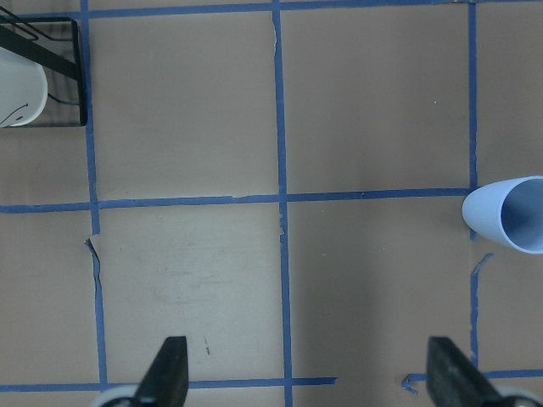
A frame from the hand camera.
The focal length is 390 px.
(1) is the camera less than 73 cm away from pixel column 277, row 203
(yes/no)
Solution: Yes.
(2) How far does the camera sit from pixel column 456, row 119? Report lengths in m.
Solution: Estimated at 0.491 m.
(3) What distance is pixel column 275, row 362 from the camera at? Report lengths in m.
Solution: It's 0.507 m away.
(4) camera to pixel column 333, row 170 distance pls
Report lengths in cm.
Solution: The depth is 49.5 cm.
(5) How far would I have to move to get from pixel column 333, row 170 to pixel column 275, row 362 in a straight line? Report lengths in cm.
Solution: Close to 25.8 cm.
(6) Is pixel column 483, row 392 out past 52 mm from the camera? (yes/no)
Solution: Yes.
